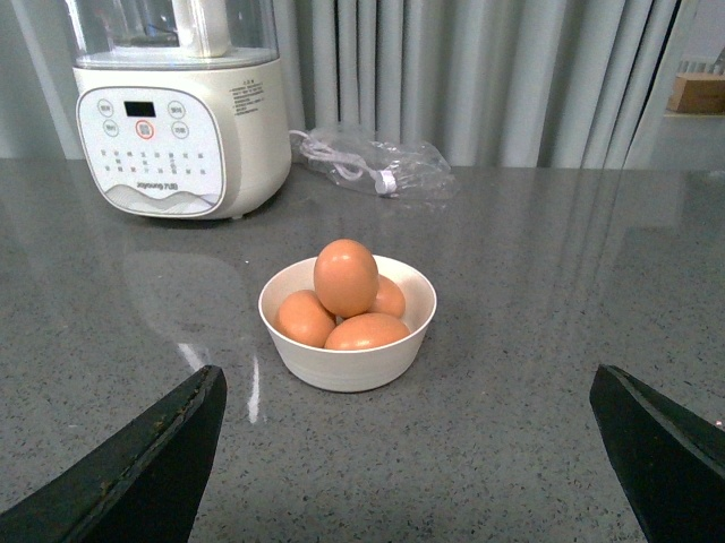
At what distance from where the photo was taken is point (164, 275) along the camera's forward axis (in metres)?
0.421

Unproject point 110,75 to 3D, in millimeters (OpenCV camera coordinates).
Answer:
(-238, -191, 421)

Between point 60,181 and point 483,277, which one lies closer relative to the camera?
point 483,277

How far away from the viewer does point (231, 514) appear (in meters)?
0.221

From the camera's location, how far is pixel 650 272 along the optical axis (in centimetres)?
42.4

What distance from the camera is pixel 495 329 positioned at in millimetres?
347

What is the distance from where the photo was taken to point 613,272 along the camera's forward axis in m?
0.424

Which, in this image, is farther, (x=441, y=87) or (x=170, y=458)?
(x=441, y=87)

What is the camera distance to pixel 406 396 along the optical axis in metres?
0.288

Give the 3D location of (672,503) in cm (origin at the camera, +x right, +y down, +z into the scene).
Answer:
(5.3, 3.9, 7.7)

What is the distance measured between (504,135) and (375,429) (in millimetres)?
589

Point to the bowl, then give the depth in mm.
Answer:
(306, 361), 272 mm

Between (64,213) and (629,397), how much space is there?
0.639m

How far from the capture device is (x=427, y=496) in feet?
0.750

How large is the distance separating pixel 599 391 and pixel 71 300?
0.419 meters

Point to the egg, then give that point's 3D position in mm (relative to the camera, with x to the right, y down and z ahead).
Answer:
(344, 276), at (-11, 0, 280)

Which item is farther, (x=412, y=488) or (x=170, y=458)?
(x=412, y=488)

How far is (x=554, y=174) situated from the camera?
26.63 inches

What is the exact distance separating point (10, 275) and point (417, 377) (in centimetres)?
39.6
